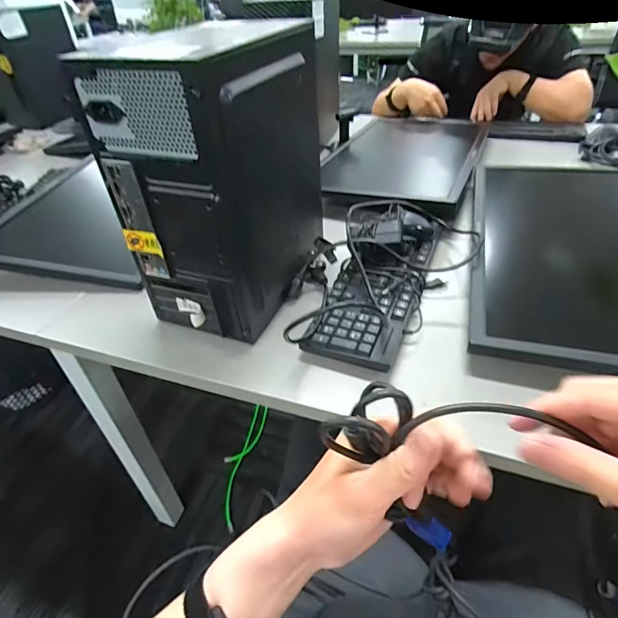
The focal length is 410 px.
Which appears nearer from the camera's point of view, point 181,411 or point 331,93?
point 331,93

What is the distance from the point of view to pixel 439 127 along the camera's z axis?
1.222m

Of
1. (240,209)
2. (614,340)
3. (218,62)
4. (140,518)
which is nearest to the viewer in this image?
(218,62)

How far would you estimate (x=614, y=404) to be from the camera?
0.212 meters

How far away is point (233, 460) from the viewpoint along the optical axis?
123.8 cm

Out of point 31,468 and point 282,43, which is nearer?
point 282,43

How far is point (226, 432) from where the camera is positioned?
4.479ft

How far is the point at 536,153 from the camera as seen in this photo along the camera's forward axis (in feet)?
3.783

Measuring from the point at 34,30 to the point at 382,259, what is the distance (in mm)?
1712

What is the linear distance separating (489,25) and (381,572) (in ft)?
4.139

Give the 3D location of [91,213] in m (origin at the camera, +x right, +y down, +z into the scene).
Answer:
(-0.633, -0.276, 1.194)

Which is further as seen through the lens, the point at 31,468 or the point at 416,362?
the point at 31,468

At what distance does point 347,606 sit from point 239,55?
56.9 cm

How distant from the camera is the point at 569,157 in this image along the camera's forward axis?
110.8cm

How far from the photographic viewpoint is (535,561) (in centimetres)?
54.2

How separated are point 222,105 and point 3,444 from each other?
1434 millimetres

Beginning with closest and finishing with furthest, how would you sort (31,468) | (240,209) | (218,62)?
(218,62)
(240,209)
(31,468)

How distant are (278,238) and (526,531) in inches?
20.71

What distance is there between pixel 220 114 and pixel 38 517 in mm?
1298

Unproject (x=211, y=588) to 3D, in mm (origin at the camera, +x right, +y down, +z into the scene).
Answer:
(-68, 195, 287)

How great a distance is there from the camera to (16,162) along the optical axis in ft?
3.856

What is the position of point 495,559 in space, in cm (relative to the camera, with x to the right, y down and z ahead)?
(25.3, 34.0, 55.9)

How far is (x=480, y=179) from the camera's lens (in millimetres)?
853
